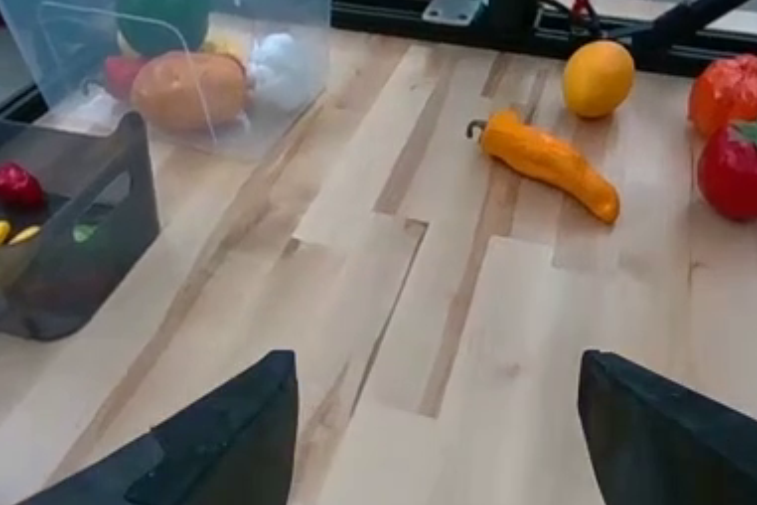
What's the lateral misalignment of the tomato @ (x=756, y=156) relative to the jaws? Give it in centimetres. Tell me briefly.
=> Looks like 23.4 centimeters to the right.
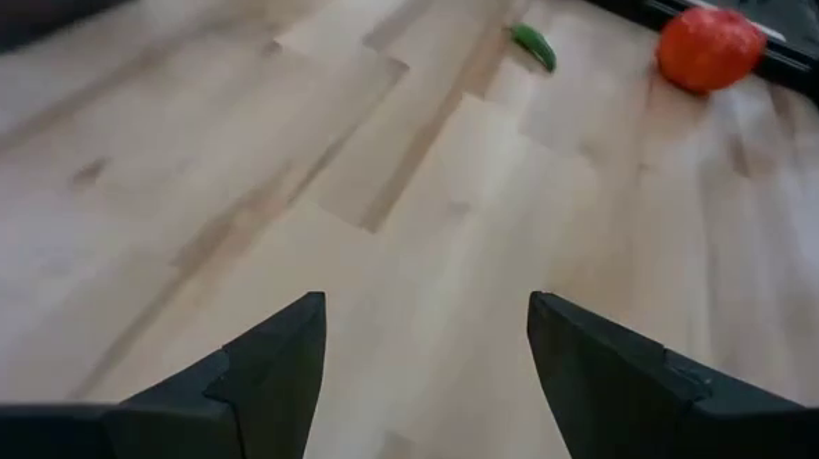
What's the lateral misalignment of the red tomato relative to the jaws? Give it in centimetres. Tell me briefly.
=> Looks like 26.2 centimeters to the right.
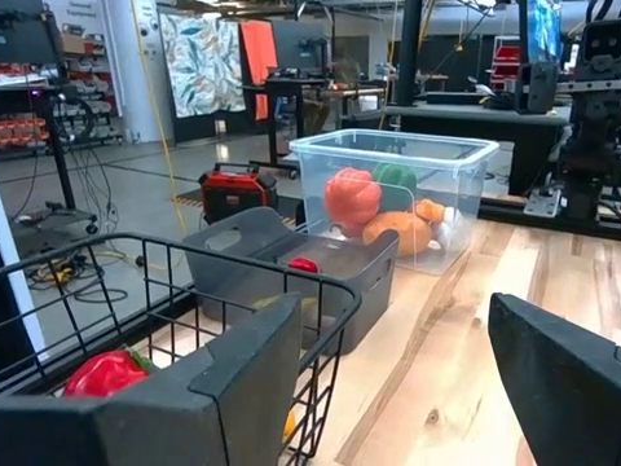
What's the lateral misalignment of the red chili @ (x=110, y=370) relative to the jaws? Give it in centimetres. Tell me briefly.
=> Looks like 16.5 centimeters to the left.
